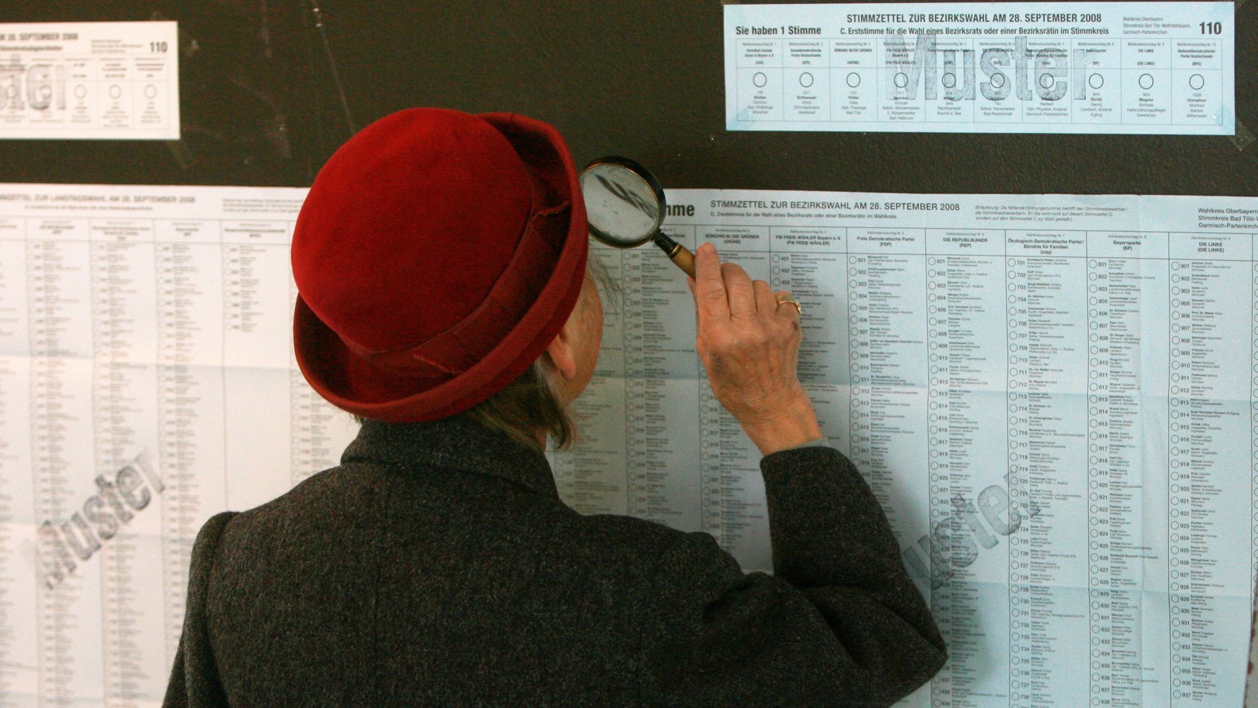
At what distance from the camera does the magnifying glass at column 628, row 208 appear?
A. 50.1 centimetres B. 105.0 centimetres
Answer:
B
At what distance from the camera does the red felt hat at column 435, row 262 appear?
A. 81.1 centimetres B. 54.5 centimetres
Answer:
A
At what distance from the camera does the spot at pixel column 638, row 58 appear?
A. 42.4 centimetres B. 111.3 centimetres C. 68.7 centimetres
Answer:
B
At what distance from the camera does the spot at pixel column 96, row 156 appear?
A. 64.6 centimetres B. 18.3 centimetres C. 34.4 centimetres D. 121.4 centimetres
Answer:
D
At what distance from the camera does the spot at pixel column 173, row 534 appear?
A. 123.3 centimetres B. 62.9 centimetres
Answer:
A
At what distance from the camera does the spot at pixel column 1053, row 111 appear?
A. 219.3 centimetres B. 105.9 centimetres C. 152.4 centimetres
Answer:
B
